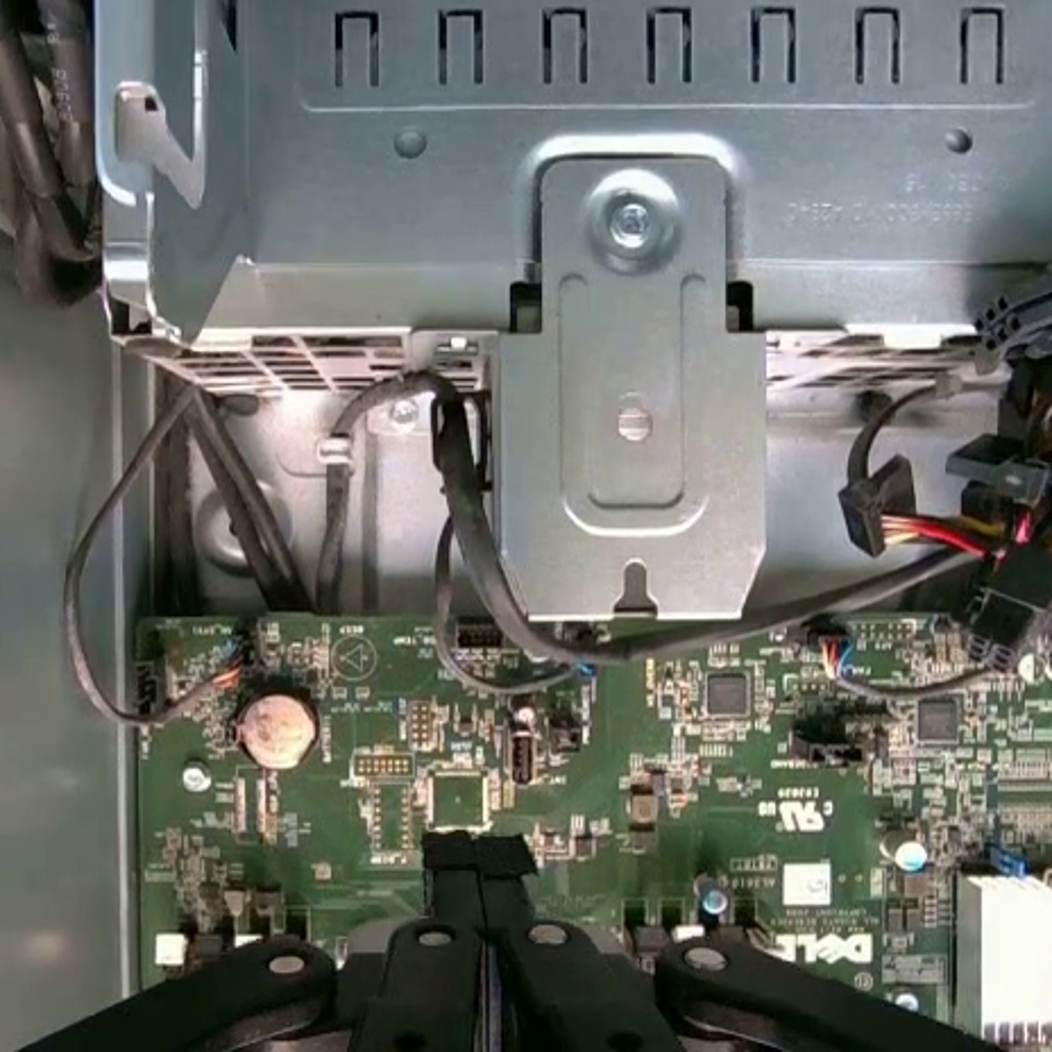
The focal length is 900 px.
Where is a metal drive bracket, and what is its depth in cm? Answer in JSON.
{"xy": [633, 404], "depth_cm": 16.2}
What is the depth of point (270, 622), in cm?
24.7
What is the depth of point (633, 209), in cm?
16.2
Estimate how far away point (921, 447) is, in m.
0.255
